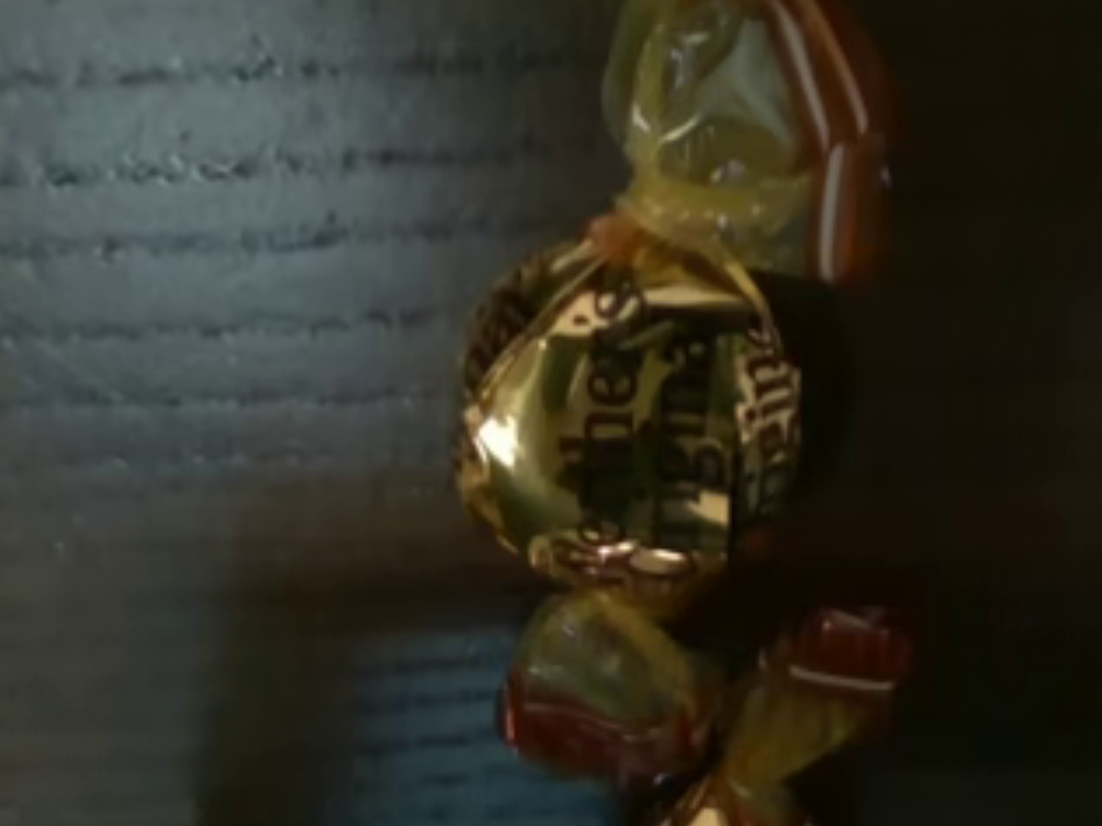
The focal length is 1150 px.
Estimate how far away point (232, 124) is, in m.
0.075
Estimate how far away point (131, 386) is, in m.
0.082
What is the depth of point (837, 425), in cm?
8.6
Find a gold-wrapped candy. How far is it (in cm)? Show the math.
Location: (627, 372)
Endpoints: (563, 583), (692, 254)
Span in the image = sqrt((692 - 563)^2 + (583 - 254)^2) = 353 px
Actual span: about 2.3 cm
Distance = focal length * actual span / span in the image = 1150 * 2.3 / 353 = 7.5 cm
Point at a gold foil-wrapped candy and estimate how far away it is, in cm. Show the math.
Location: (743, 64)
Endpoints: (605, 94), (887, 120)
Span in the image = sqrt((887 - 605)^2 + (120 - 94)^2) = 283 px
Actual span: about 1.7 cm
Distance = focal length * actual span / span in the image = 1150 * 1.7 / 283 = 6.9 cm
